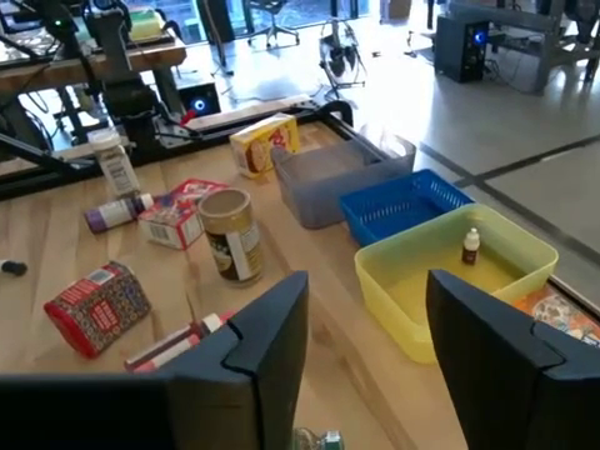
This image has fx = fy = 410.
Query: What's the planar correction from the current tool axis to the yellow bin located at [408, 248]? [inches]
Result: right 2.8 and down 5.3
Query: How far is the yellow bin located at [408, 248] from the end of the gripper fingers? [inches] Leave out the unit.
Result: 14.5
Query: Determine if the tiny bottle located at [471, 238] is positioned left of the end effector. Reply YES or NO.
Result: NO.
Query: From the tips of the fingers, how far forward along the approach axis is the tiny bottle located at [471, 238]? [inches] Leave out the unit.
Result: 13.8
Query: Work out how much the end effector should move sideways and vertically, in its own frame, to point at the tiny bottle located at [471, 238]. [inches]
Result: right 5.8 and down 5.1
